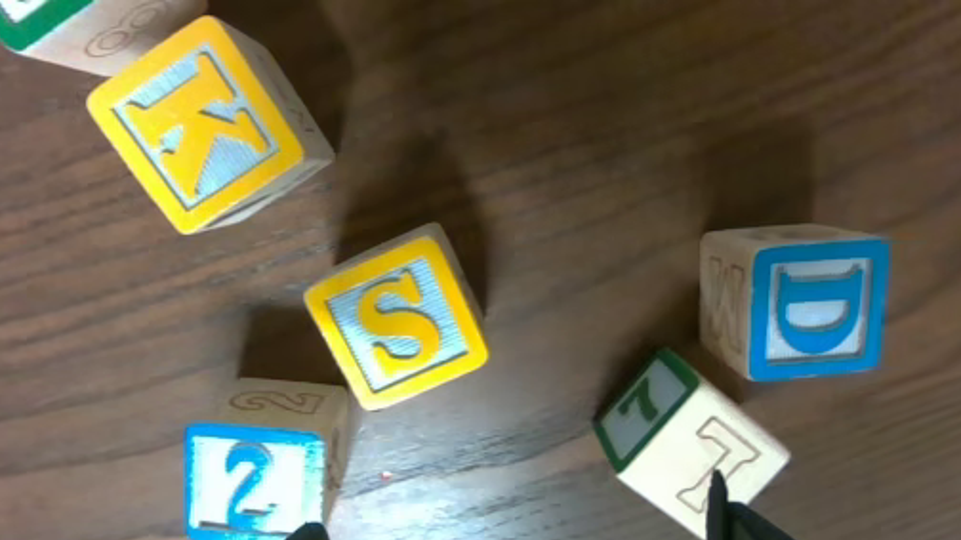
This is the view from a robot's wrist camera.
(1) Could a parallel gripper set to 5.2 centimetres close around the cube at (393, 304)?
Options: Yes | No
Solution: Yes
